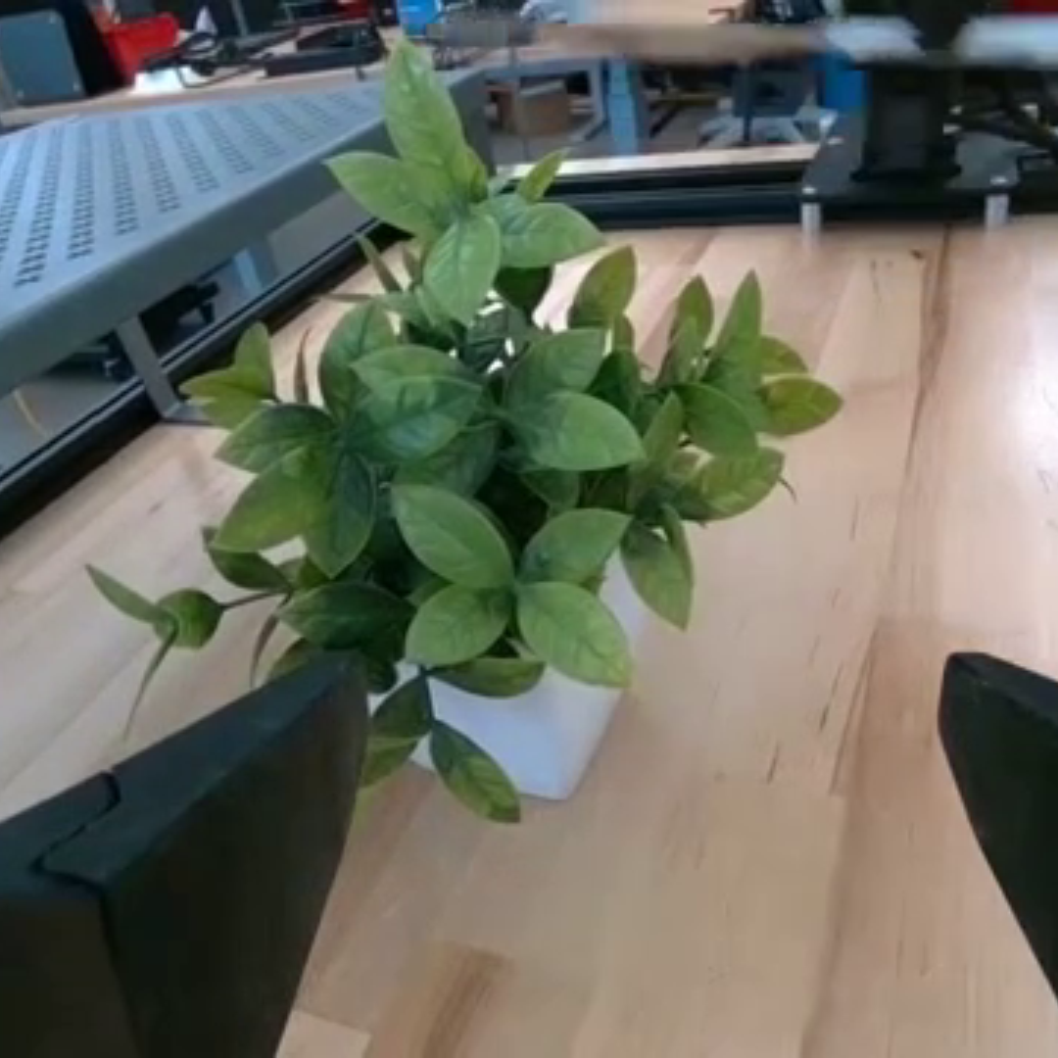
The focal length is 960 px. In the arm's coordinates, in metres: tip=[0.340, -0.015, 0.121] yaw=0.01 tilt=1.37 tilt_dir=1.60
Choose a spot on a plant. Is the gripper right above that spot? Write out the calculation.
Plant: pixel (480, 483)
Spot straight below the gripper: below the picture
Error right in the picture ~ -0.029 m
Error up in the picture ~ 0.079 m
Picture right, in the arm's axes = (cos(yaw), sin(yaw)) = (cos(0.01), sin(0.01)) = (1.000, 0.010)
Picture up, in the arm's axes = (-sin(yaw), cos(yaw)) = (-0.010, 1.000)
Move = error right * picture right + error up * picture up = -0.029 * (1.000, 0.010) + 0.079 * (-0.010, 1.000) = (-0.030, 0.079) m
New position = tip + move = (0.340, -0.015) + (-0.030, 0.079) = (0.310, 0.064) m
Distance to move = sqrt((-0.030)**2 + 0.079**2) = 0.085 m
Lined up (within 0.02 m)? 0.085 >= 0.02, so no
